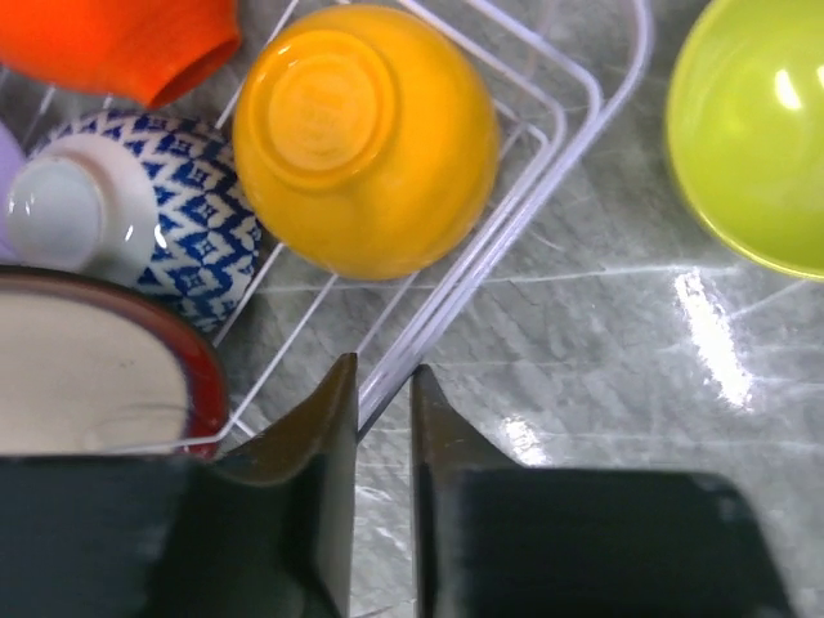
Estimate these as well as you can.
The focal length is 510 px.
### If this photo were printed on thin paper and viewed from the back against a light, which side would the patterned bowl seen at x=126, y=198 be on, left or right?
right

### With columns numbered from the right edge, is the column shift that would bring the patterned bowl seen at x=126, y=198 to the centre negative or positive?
negative

